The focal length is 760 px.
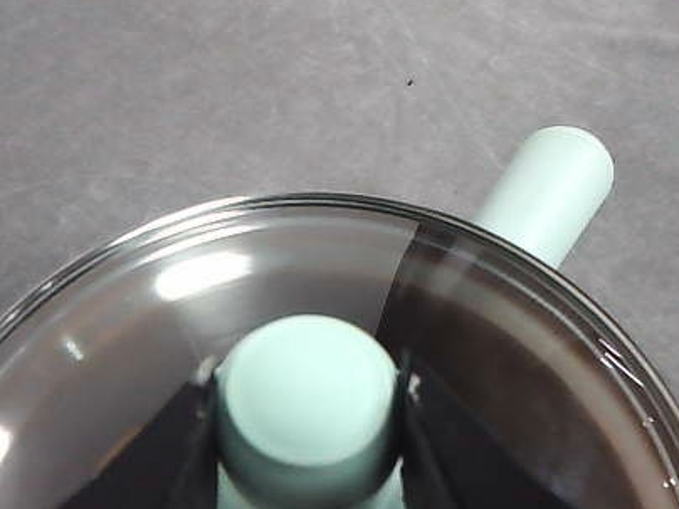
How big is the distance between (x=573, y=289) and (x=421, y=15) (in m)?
0.350

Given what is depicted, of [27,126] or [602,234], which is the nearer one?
[602,234]

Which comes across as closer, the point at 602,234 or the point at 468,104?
the point at 602,234

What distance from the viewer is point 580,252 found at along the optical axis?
0.376 meters

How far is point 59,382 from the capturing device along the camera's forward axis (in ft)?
0.571

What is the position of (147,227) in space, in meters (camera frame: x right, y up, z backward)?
(-0.048, 0.007, -0.188)

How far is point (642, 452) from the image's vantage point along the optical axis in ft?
0.539

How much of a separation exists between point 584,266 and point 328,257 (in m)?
0.213

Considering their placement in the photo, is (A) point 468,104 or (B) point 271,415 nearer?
(B) point 271,415

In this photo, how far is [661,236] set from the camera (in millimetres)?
384

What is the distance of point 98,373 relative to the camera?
178 mm

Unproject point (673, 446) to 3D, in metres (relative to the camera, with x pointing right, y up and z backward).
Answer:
(0.068, -0.039, -0.162)

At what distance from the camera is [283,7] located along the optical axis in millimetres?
494

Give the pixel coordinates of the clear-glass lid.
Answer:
[94, 390]

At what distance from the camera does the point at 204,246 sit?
7.54 inches

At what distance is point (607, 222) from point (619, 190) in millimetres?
24

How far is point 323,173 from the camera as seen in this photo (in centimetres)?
40.3

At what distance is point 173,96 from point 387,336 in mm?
295
